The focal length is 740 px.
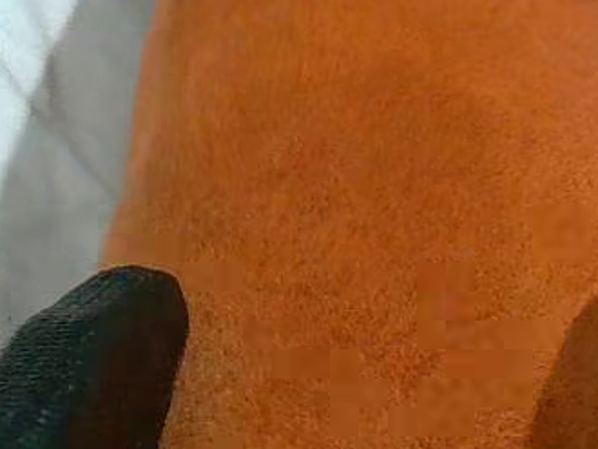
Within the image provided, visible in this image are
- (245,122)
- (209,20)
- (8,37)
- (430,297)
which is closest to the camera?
(430,297)

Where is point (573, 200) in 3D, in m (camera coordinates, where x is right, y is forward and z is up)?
(0.043, 0.111, 0.004)

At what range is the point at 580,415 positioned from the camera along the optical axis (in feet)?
0.294

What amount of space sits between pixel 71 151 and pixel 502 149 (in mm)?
141

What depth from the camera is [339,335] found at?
9.7 centimetres

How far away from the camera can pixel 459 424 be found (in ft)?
0.290

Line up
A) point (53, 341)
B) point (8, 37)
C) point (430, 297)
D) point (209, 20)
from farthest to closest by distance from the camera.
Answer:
point (8, 37)
point (209, 20)
point (430, 297)
point (53, 341)

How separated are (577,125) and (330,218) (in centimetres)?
4.8

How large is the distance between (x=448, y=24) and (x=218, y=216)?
6.0 cm

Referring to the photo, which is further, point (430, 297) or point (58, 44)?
point (58, 44)

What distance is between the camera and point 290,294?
102 millimetres

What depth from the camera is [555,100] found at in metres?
0.127

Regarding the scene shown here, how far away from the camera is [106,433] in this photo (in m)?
0.076

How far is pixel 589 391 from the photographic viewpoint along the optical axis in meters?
0.092

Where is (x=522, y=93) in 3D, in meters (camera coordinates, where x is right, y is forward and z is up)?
(0.039, 0.126, 0.023)

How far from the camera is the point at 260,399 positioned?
0.093m

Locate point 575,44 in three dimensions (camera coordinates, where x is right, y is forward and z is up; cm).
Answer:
(5.5, 14.2, 3.6)

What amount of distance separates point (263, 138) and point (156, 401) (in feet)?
0.155

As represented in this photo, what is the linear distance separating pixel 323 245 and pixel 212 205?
20 mm

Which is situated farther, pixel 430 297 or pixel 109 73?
pixel 109 73

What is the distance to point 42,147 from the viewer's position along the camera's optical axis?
21.4 centimetres

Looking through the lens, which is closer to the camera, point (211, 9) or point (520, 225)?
point (520, 225)

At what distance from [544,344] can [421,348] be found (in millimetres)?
17
